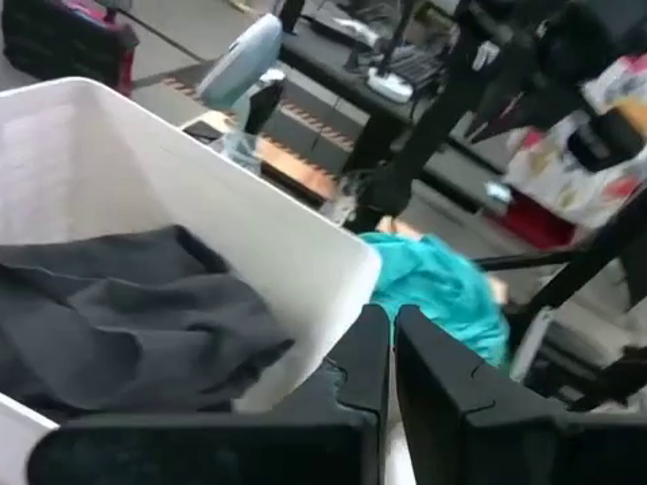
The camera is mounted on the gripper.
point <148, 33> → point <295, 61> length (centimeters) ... 249.8
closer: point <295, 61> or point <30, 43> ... point <295, 61>
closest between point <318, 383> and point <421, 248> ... point <318, 383>
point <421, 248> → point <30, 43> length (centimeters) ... 227.6
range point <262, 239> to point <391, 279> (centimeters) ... 30.6
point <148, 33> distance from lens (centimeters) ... 310.2
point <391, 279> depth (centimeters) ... 72.9
